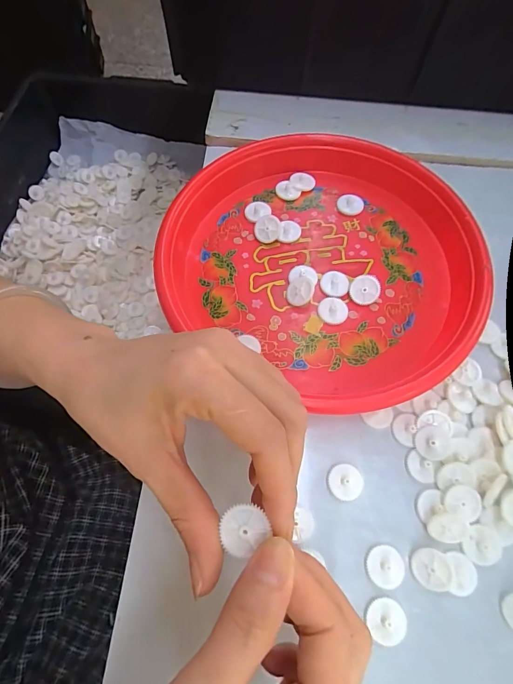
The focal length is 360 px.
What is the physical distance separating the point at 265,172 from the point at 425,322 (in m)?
0.186

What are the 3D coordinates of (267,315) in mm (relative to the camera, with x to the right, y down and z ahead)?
(8, -20, 272)

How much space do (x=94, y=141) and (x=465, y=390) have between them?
66.9 centimetres

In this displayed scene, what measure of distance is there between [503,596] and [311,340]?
18.4 cm

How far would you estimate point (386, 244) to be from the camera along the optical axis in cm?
29.9

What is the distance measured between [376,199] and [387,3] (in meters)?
0.186

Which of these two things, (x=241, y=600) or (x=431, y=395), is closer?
(x=241, y=600)

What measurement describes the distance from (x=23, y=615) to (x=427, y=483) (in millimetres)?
310

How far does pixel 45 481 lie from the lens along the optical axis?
12.14 inches

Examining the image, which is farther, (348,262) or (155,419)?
(348,262)

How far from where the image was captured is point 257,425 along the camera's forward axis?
14.0 centimetres

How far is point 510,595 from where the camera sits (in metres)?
0.203

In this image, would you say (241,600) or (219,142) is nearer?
(241,600)

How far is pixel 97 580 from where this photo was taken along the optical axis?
0.945 ft

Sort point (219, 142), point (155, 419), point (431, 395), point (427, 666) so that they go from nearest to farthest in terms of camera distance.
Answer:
point (155, 419), point (427, 666), point (431, 395), point (219, 142)

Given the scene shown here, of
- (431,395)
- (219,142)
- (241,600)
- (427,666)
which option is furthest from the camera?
(219,142)

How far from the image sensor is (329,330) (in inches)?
10.50

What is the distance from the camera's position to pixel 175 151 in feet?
2.000

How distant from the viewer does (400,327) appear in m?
0.268

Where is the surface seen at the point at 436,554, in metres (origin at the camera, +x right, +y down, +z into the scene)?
(0.102, 0.120, 0.206)

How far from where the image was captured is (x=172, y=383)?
0.458 feet

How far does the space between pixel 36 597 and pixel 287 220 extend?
1.174 feet

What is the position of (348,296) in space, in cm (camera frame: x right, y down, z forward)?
(7.0, -3.5, 27.5)
